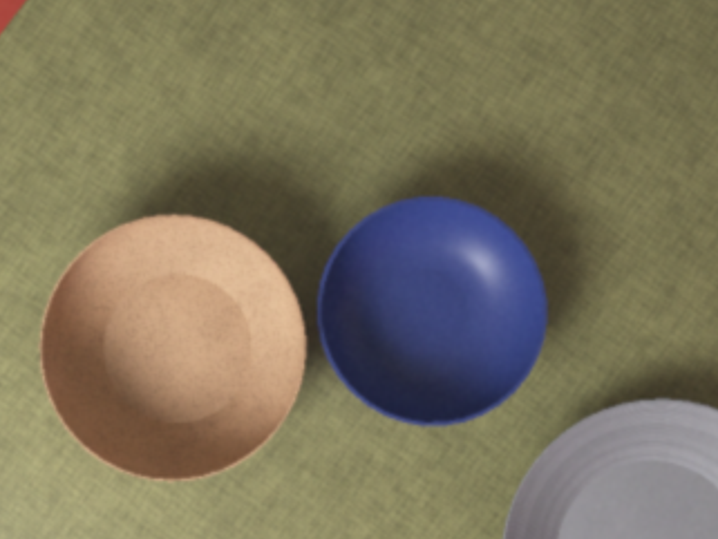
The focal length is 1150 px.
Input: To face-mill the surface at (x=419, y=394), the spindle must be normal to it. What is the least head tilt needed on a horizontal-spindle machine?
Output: 50°
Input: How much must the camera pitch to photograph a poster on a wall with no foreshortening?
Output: 83°
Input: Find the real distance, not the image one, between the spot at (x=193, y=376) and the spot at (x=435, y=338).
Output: 0.19 meters
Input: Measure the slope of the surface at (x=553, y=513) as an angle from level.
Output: 28°
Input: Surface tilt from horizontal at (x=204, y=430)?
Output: 33°
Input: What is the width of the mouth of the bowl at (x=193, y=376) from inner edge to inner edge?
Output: 0.20 meters
